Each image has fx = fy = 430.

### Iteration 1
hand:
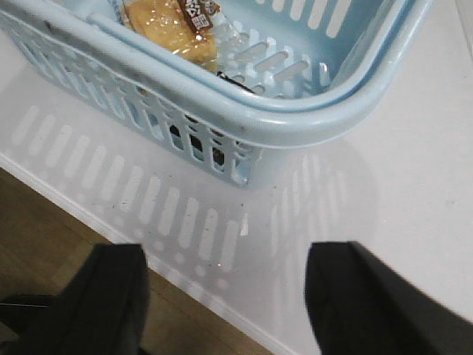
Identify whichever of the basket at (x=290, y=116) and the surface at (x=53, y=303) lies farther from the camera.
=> the basket at (x=290, y=116)
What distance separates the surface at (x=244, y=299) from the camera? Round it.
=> 35 centimeters

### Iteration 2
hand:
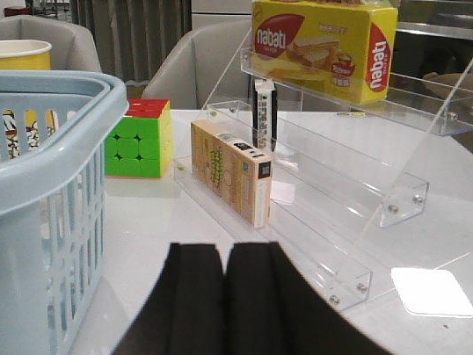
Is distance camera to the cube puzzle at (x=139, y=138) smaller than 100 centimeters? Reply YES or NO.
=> YES
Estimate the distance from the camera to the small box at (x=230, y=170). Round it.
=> 50 centimeters
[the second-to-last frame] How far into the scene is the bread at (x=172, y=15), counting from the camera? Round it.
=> 37 centimeters
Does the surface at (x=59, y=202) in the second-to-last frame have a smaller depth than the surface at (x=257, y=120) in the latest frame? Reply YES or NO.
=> YES
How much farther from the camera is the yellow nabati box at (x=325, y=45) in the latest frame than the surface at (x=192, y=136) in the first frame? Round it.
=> 12 centimeters
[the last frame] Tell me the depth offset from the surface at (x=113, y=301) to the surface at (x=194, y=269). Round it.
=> -29 centimeters
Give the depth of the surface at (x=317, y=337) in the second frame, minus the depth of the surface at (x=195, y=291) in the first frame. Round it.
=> -27 centimeters
